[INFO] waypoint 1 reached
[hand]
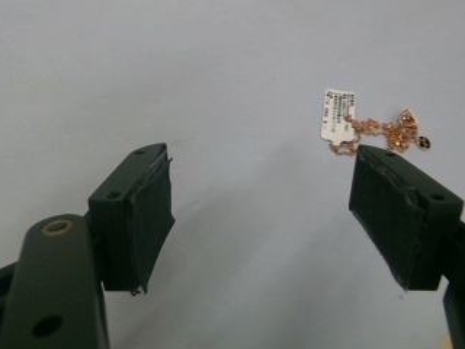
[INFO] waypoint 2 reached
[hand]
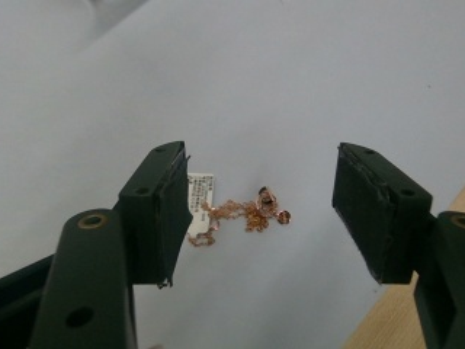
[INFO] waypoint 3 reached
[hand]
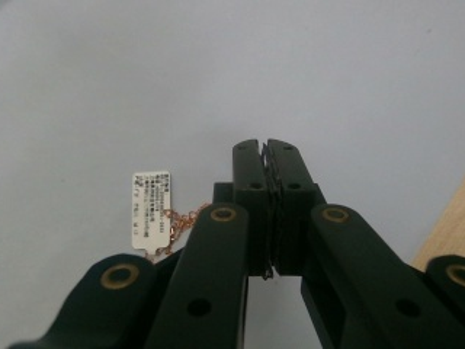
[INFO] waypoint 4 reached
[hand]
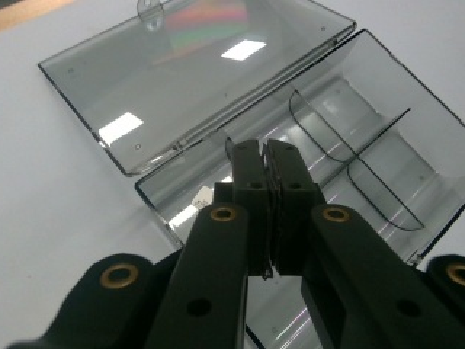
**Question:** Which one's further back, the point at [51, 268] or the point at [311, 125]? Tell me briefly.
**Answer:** Farther: the point at [311, 125]

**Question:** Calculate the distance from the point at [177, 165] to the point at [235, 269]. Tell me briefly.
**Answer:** Estimated: 139 mm.

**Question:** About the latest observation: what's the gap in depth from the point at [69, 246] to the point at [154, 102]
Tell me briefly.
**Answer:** Something like 35 mm.

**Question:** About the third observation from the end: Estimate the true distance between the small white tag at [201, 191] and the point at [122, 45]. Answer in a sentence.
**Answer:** The distance is about 98 mm.

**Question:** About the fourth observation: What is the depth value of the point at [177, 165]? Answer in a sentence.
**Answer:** I'd say 193 mm.

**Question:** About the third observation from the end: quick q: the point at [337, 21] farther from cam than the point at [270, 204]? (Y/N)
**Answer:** Y

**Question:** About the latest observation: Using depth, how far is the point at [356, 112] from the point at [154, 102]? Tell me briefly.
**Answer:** 149 mm or so.

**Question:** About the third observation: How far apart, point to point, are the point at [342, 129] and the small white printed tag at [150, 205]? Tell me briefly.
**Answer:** Around 88 mm.

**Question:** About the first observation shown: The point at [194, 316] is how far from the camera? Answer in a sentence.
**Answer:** I'd estimate 116 mm.

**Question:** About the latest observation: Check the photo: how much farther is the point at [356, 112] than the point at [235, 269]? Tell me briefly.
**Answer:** Roughly 177 mm farther from the camera.

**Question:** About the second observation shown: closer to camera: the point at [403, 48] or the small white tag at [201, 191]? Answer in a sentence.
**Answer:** The small white tag at [201, 191] is closer.

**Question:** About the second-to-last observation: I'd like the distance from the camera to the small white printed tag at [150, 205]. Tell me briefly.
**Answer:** Looks like 128 mm.

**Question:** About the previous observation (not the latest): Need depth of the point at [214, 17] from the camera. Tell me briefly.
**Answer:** Looks like 146 mm.

